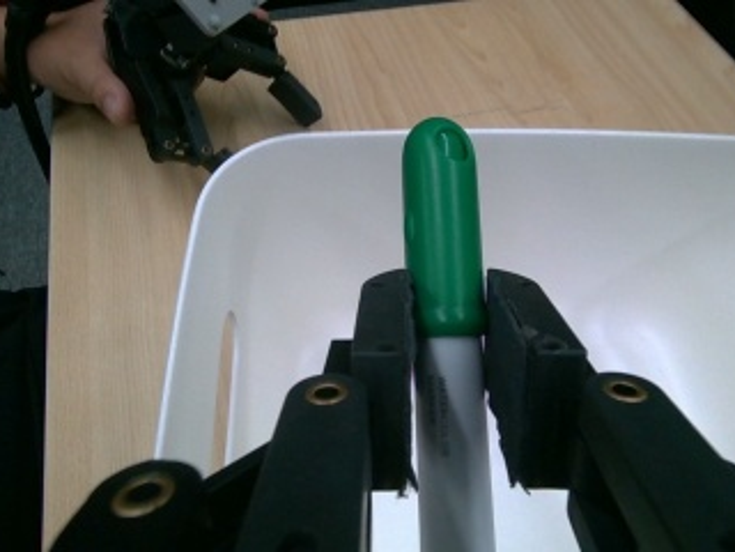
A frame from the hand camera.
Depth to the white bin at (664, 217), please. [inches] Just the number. 9.0
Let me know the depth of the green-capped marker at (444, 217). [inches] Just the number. 4.0
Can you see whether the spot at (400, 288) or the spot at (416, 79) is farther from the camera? spot at (416, 79)
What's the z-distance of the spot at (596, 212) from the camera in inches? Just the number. 8.8
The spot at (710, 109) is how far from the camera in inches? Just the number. 16.5
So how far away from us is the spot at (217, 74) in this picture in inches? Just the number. 14.3
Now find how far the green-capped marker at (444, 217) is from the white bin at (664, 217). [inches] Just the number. 7.1
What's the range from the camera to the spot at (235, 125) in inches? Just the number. 15.4
